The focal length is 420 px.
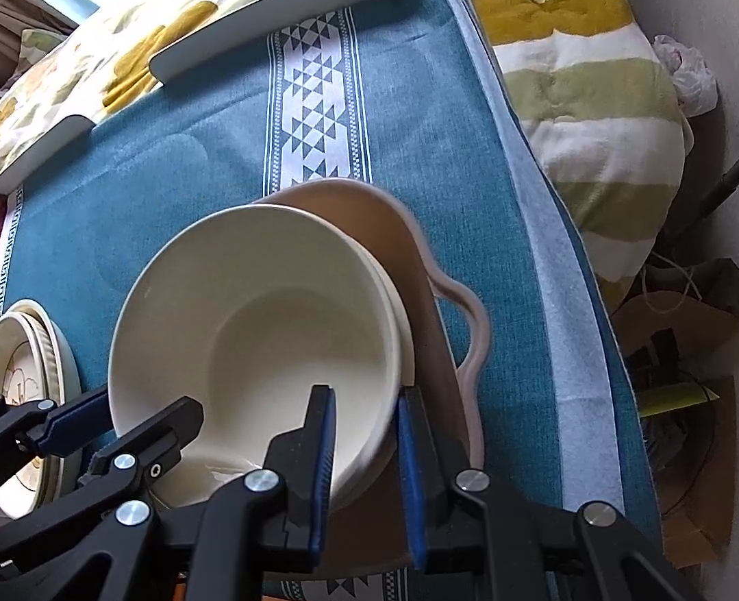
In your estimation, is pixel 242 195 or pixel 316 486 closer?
pixel 316 486

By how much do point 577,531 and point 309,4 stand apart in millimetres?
329

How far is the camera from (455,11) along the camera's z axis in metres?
0.206

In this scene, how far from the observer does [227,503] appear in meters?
0.064

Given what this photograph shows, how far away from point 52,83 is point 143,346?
3.930 ft

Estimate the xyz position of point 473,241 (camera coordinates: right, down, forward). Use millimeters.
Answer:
(48, -27, 190)

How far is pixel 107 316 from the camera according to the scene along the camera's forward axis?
10.43 inches

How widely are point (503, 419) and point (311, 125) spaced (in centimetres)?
19.5

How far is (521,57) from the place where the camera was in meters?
0.385

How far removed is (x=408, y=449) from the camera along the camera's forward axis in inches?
3.28

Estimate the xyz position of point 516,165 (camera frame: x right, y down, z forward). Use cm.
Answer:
(6.5, -5.9, 17.2)

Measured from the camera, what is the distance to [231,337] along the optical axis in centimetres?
15.4

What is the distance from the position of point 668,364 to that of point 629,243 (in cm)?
34.1

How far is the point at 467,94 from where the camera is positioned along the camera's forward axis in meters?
0.206

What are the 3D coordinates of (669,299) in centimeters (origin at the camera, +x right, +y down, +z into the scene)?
(41.9, 0.1, 48.0)

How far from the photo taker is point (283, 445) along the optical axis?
84mm

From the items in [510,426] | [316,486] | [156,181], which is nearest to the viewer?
[316,486]

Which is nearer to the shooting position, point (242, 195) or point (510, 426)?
point (510, 426)

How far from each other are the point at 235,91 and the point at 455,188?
186 millimetres

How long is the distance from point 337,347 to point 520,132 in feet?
0.352

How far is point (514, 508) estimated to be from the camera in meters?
0.066

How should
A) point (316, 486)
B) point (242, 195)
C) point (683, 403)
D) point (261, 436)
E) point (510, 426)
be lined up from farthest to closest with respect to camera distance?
1. point (683, 403)
2. point (242, 195)
3. point (510, 426)
4. point (261, 436)
5. point (316, 486)
